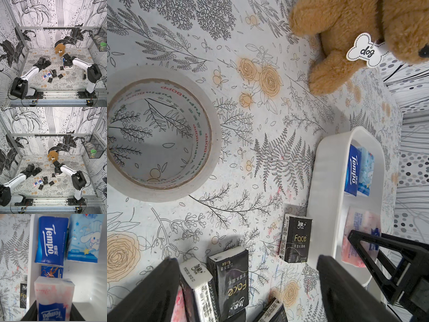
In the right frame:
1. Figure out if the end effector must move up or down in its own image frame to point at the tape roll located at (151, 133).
up
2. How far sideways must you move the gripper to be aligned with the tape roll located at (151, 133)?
left: 0.090 metres
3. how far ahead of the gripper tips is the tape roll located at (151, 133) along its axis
0.106 metres
